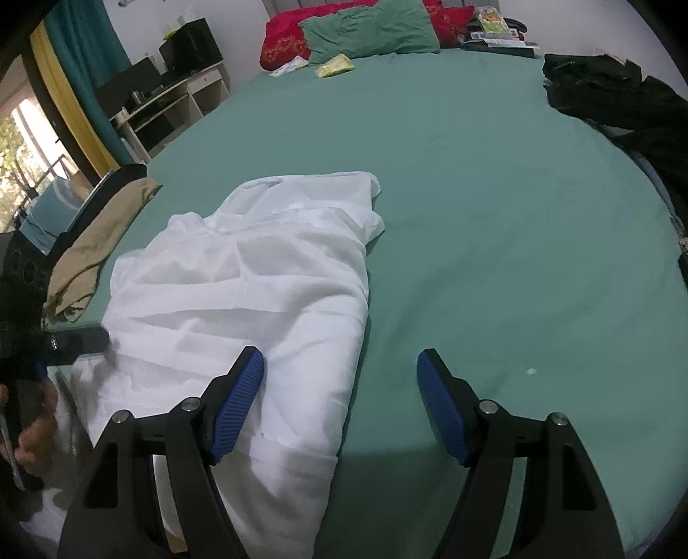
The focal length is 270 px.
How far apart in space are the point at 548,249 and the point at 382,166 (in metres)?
0.176

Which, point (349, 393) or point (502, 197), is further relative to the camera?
point (502, 197)

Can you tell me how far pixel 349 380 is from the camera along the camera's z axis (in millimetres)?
121

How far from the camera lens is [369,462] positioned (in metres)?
0.111

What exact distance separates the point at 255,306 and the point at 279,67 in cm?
148.0

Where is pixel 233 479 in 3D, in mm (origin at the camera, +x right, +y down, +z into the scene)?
(-49, 90, 90)

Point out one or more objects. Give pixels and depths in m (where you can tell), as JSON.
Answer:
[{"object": "large white garment", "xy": [257, 293], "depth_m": 0.139}, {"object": "green bed", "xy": [494, 193], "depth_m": 0.193}, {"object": "beige garment", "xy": [94, 249]}]

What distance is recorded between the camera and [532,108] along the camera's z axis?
10.99 inches

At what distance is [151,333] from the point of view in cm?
13.9

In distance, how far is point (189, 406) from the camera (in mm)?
73

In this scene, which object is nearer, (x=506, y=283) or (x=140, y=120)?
(x=506, y=283)

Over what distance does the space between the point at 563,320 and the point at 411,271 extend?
11.0 centimetres

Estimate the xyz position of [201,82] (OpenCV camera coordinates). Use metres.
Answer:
(-0.935, -1.344, 1.205)

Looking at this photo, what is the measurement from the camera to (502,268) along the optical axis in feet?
0.506

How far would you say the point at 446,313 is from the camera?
15.0 centimetres

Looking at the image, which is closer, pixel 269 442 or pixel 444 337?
pixel 269 442

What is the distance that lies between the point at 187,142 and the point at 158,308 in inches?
28.15

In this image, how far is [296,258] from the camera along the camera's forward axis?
0.478 feet
